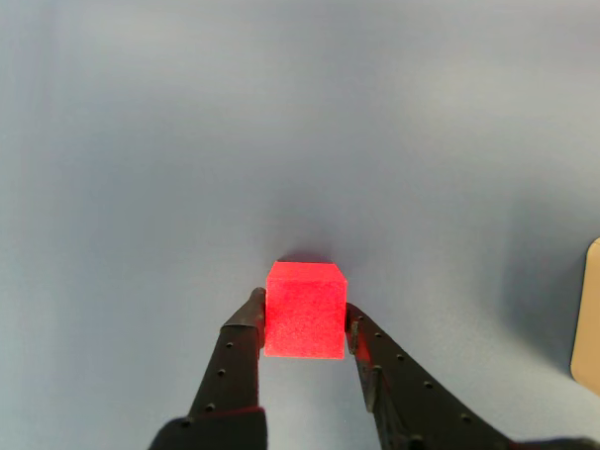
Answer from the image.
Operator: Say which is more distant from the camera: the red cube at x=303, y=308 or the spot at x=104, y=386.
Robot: The spot at x=104, y=386 sits farther back.
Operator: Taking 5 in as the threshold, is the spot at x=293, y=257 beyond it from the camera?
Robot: yes
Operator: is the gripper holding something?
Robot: Yes, there's a block between its fingers.
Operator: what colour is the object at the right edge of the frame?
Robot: It's tan.
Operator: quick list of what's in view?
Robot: block, gripper fingers, part of a rounded-corner object, plain surface
